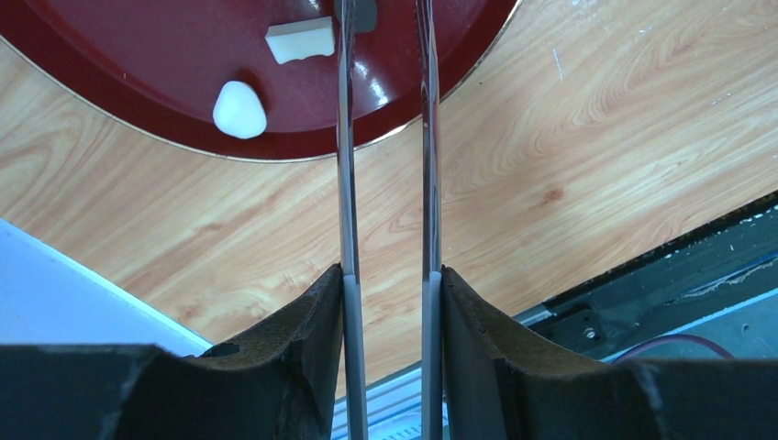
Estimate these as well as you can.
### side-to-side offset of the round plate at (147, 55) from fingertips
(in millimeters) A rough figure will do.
147 mm left

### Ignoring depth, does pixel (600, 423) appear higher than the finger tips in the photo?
no

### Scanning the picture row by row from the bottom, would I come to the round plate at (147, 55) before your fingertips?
no

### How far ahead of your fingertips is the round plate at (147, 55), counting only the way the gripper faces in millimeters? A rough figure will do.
144 mm

